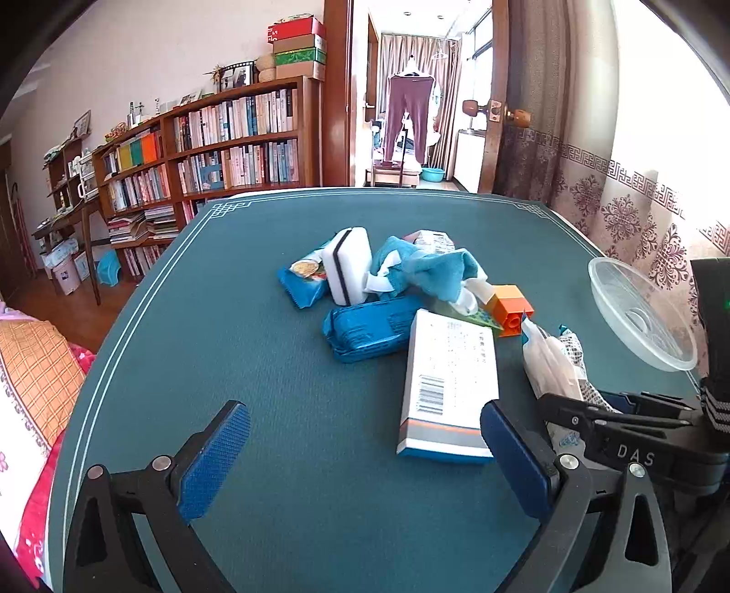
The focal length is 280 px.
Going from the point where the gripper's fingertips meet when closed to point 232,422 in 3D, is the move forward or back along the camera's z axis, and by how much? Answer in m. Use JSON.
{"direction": "back", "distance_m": 0.039}

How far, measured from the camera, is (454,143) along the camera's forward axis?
11.410 feet

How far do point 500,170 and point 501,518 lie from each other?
1144 mm

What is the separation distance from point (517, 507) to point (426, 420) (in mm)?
88

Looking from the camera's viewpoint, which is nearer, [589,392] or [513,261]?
[589,392]

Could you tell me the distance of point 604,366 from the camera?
209 millimetres

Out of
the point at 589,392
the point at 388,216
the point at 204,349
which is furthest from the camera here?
the point at 388,216

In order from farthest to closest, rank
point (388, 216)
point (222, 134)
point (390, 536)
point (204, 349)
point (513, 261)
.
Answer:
point (222, 134)
point (388, 216)
point (513, 261)
point (204, 349)
point (390, 536)

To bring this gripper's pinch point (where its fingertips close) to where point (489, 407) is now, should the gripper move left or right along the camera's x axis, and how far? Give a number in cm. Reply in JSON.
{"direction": "right", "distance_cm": 4.7}

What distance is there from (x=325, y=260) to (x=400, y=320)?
8.0 cm

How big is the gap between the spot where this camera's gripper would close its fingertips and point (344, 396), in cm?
6.6

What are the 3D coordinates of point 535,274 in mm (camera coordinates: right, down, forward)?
(222, -61, 320)

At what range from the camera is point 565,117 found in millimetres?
565

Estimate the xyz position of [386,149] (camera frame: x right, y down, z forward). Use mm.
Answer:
(190, -1702, 2424)

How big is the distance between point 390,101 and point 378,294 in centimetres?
260.6

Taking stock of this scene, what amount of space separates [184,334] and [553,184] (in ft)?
3.453

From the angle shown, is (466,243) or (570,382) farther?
(466,243)

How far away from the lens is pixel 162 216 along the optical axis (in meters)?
1.260

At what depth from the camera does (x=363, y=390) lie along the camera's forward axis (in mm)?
196

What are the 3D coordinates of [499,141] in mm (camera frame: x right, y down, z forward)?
(322, -438, 526)

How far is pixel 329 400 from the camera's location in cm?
18.9

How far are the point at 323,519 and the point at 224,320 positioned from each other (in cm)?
19.4

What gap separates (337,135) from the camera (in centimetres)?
115.7

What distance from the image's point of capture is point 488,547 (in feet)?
0.370

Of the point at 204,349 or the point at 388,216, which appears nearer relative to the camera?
the point at 204,349

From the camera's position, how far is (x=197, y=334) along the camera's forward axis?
229 mm

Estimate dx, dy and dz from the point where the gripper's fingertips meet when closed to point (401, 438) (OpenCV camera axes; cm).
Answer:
(2.0, 3.3, 2.1)
